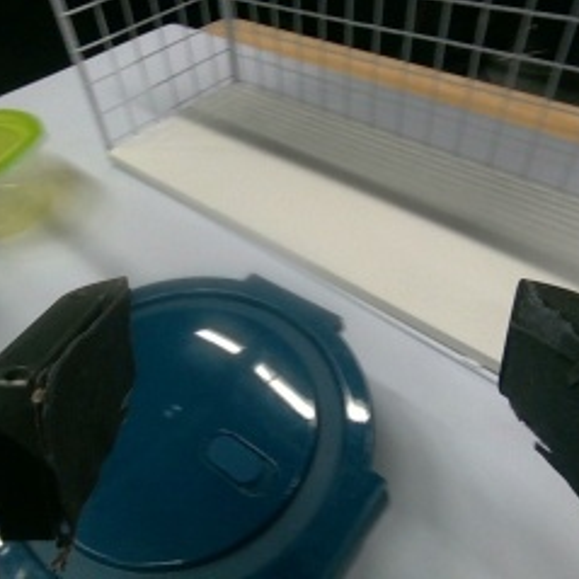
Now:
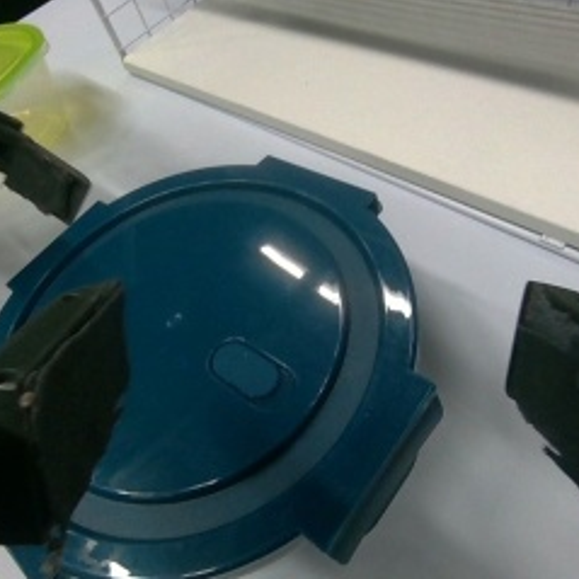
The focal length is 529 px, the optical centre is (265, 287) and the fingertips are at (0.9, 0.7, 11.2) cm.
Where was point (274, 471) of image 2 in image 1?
[258, 546]
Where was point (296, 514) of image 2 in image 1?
out of view
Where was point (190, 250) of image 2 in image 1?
[185, 350]
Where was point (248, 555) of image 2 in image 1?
out of view
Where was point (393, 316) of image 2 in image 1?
[354, 421]
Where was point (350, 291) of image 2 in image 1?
[320, 399]
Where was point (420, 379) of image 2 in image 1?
[374, 475]
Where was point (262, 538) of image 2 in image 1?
out of view
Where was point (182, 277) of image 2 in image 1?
[179, 373]
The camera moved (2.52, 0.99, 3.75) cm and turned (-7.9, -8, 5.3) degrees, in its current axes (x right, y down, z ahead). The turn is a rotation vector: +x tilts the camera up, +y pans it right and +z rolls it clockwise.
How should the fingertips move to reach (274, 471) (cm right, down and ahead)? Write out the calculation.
Same point in image 1: (258, 546)
Lens distortion: small
Without the rotation = (258, 546) rotated by (7.9, 8, -5.3) degrees = (350, 459)
Parallax in x = 350 − 274 = 76 px
Pixels from centre = 350 − 265 = 85 px
Depth = (focal length × move right − pixels from centre × move ahead) / parallax = (529 × 2.52 − 85 × 3.75) / 76 = (1333.08 − 318.75) / 76 = 1014.33 / 76 = 13.3 cm
Right of the camera = (x − centre x) × depth / focal length = (274 − 265) × 13.3 / 529 = 0.2 cm
Down from the camera = (y − centre y) × depth / focal length = (471 − 287) × 13.3 / 529 = 4.6 cm
From the fingertips = (right, down, depth) − fingertips = (0.2, 4.6, 13.3) − (0.9, 0.7, 11.2) = (-0.7, 3.9, 2.1) cm
If I closed now, would that point be between the fingertips? no
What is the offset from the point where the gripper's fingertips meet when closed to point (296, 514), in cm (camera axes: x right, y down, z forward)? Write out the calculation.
Same point in image 1: out of view, so can't triangulate
Estimated depth ≈ 12.7 cm
Right of the camera = (x − centre x) × depth / focal length = (296 − 265) × 12.7 / 529 = 0.7 cm
Down from the camera = (y − centre y) × depth / focal length = (514 − 287) × 12.7 / 529 = 5.4 cm
From the fingertips = (right, down, depth) − fingertips = (0.7, 5.4, 12.7) − (0.9, 0.7, 11.2) = (-0.2, 4.7, 1.5) cm
If I closed now, would that point be between the fingertips? no
